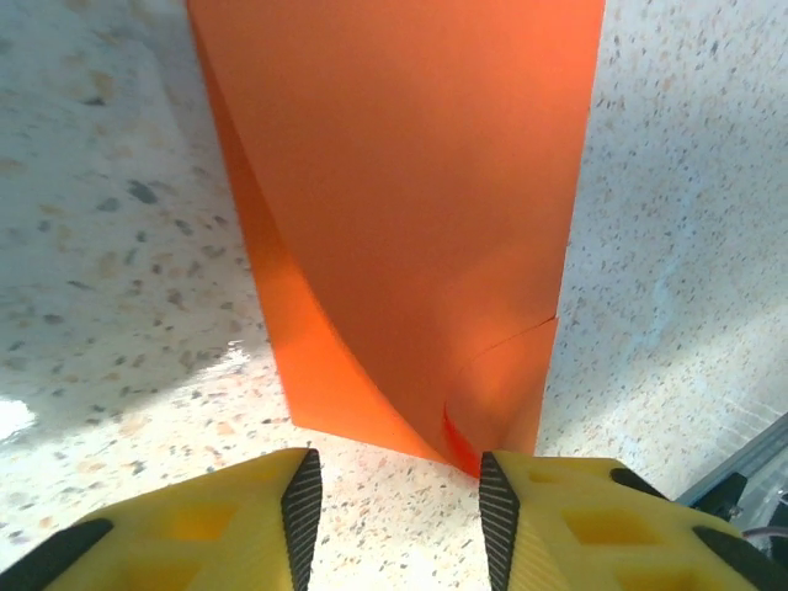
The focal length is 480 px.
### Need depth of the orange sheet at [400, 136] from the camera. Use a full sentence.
Measured from the camera, the orange sheet is 11.0cm away.

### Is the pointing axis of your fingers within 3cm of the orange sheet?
no

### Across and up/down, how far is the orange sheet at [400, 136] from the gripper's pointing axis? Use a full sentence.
The sideways and vertical offset from the gripper's axis to the orange sheet at [400, 136] is 0.1cm to the left and 5.5cm up.

